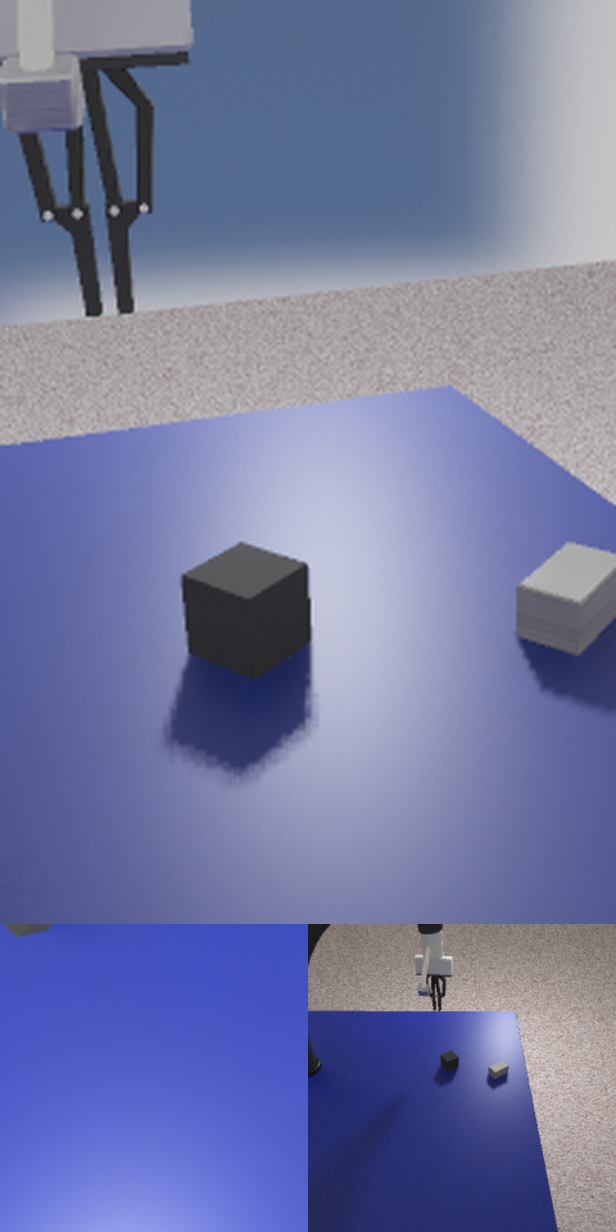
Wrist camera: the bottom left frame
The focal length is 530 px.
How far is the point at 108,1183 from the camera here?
297mm

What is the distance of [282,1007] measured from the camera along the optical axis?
10.14 inches

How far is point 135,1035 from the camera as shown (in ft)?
0.879

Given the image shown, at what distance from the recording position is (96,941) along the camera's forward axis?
0.834 ft

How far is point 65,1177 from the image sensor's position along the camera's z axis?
297 millimetres

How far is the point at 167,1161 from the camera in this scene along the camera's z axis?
29.0 centimetres

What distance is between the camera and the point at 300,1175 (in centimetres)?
28.7

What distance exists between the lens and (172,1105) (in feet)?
0.915
